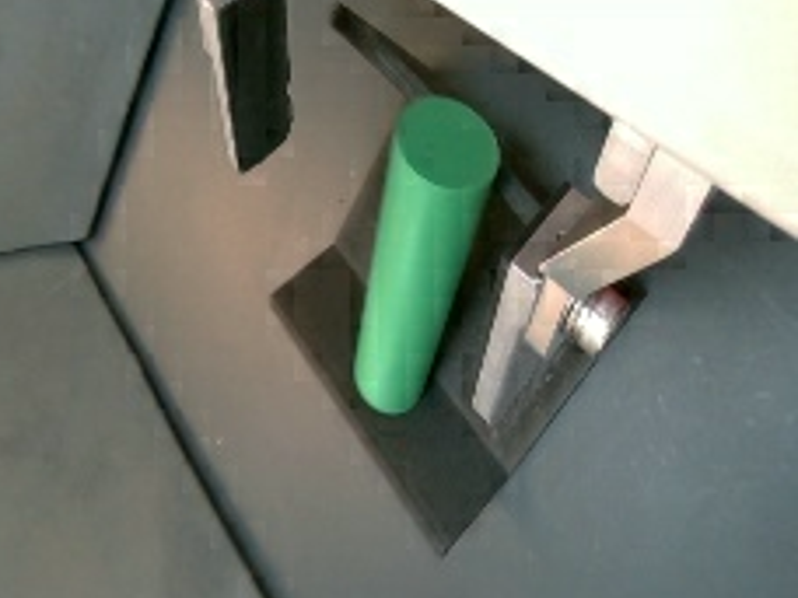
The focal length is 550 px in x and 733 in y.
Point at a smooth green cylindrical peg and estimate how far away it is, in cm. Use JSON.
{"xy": [446, 159], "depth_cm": 16.3}
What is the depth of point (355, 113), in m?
0.27
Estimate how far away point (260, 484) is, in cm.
32.6
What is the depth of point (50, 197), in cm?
38.5
